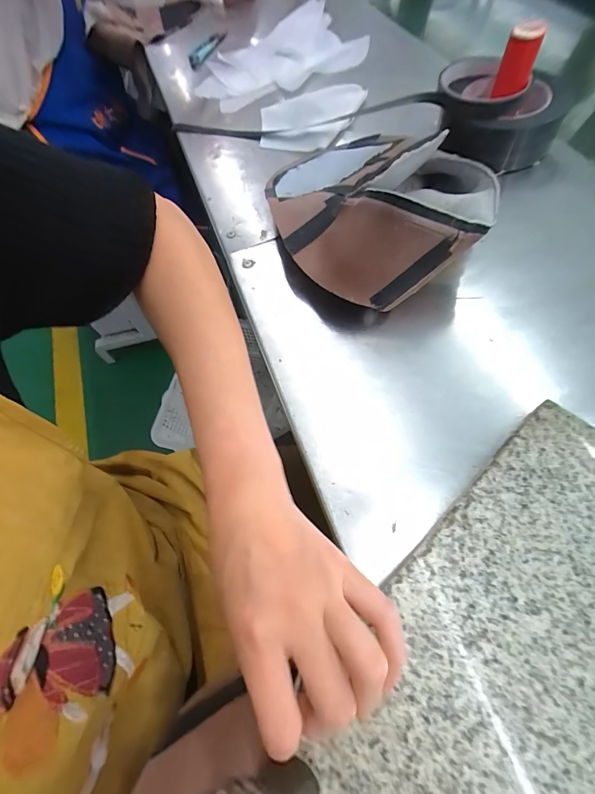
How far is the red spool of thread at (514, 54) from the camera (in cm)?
34.3
